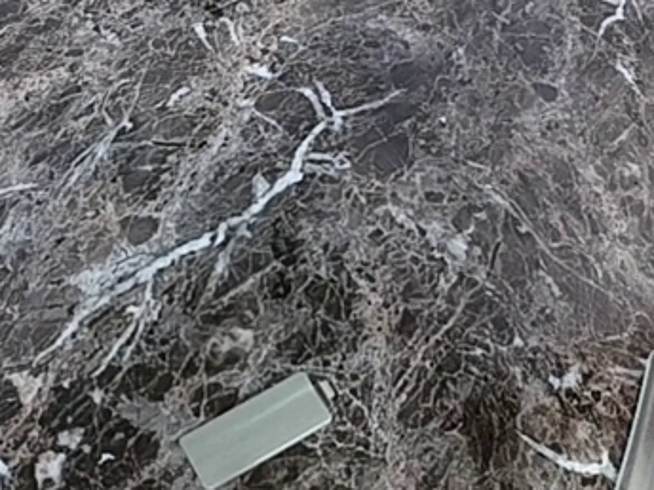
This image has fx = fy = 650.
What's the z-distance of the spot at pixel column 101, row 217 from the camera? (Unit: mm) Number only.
279

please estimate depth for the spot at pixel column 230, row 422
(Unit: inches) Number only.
9.4

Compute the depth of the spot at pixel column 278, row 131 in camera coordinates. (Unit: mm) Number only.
319

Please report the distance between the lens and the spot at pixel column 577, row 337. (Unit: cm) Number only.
29.2

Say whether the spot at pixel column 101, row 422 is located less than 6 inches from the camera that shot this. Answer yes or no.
No.

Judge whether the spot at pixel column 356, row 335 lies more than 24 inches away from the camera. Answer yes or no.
No.

